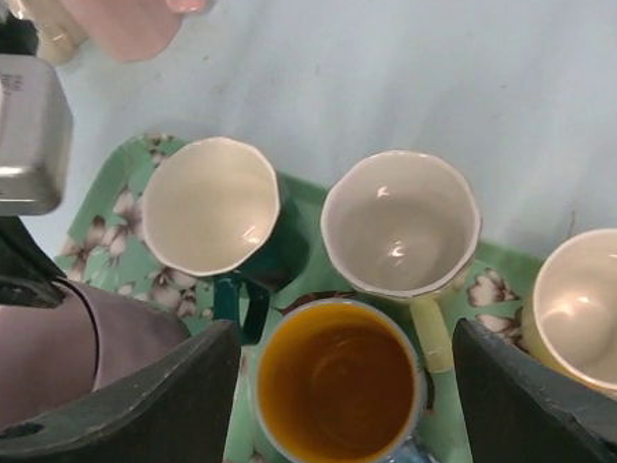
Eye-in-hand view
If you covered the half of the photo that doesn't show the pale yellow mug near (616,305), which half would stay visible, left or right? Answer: right
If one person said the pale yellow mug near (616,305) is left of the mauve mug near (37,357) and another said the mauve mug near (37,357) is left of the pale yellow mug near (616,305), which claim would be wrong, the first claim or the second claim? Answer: the first claim
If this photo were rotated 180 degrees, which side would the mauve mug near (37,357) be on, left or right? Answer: right
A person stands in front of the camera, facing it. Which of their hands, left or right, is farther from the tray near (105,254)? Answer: left
